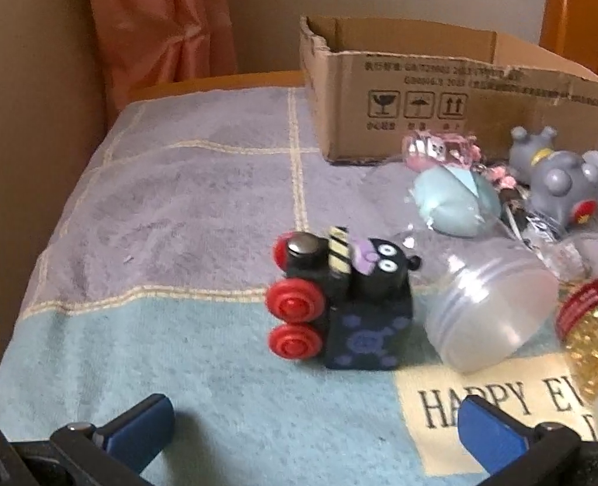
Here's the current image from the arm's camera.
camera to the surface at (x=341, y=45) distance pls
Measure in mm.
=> Approximately 469 millimetres
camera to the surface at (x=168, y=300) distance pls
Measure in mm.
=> Approximately 190 millimetres
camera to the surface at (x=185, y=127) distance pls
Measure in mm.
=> Approximately 347 millimetres
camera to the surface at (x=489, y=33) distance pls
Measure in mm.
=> Approximately 464 millimetres
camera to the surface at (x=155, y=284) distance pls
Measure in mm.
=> Approximately 197 millimetres
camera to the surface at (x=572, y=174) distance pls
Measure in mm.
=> Approximately 225 millimetres
